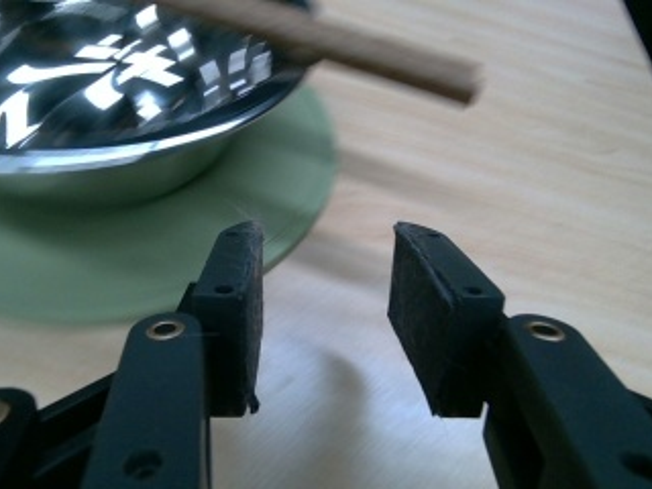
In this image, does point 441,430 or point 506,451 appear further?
point 441,430

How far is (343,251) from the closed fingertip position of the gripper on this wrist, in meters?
0.03

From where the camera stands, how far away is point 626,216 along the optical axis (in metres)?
0.19

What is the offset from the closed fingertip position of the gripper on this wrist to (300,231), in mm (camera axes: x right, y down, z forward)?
(-9, -11, 30)

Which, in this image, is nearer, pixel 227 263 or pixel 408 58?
pixel 227 263

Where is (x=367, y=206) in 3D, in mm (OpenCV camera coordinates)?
(15, -14, 161)

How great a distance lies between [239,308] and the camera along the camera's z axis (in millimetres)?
68

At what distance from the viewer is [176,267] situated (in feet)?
0.41

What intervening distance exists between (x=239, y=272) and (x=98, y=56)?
12.2 centimetres

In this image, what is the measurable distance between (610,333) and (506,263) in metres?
0.04

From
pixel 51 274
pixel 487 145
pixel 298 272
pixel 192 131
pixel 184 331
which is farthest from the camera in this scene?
pixel 487 145

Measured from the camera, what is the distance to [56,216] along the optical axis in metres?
0.12

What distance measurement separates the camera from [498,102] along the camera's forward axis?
0.727ft

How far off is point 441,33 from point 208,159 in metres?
0.18

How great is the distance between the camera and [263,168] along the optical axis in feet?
0.51

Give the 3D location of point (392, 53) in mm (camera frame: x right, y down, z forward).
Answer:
(16, -45, 106)

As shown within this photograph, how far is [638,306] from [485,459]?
0.09 meters

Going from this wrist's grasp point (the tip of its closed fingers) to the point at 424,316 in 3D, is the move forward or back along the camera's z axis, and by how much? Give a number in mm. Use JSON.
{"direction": "back", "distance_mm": 31}

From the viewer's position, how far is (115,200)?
0.403 feet

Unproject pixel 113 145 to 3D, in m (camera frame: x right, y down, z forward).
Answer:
(-0.042, -0.019, 0.083)

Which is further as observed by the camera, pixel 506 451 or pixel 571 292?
pixel 571 292

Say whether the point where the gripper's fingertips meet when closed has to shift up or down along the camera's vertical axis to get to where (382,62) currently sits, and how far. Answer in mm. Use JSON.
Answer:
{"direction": "up", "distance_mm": 50}

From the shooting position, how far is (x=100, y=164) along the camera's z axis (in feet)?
0.27

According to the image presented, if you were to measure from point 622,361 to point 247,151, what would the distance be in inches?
5.47

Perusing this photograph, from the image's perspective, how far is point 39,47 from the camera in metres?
0.14

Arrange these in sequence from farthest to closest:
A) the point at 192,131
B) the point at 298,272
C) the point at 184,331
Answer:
the point at 298,272
the point at 192,131
the point at 184,331

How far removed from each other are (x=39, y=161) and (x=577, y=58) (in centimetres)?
29.3
